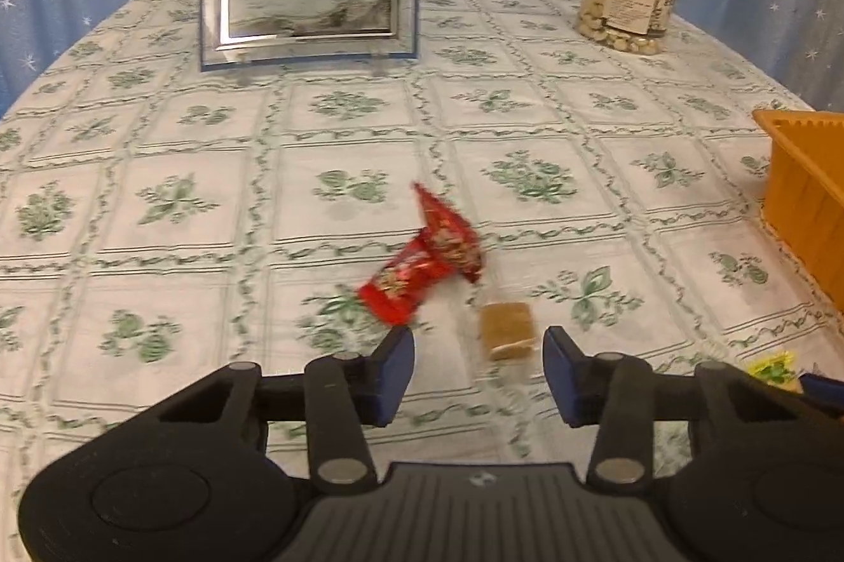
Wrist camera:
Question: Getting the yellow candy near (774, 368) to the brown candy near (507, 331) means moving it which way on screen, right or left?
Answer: left

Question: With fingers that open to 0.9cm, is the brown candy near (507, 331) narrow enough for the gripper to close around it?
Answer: no

